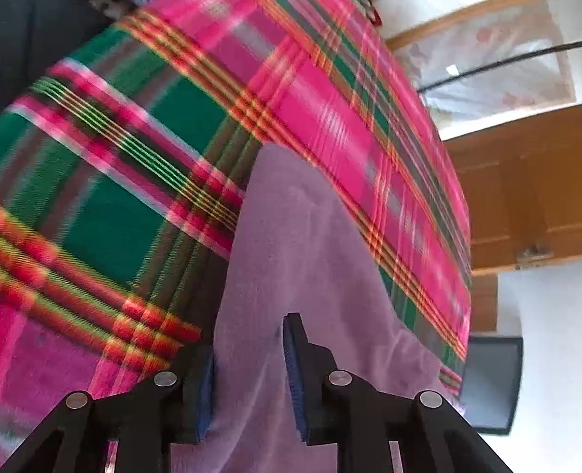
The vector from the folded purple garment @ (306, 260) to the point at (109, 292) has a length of 10.1 cm.
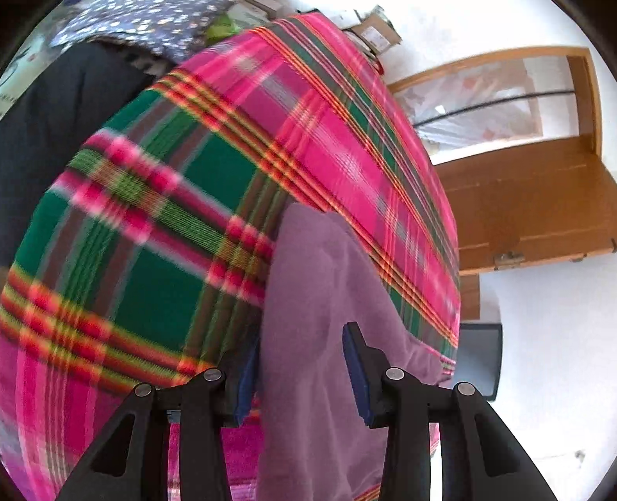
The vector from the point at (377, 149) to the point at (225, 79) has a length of 21.2 cm.
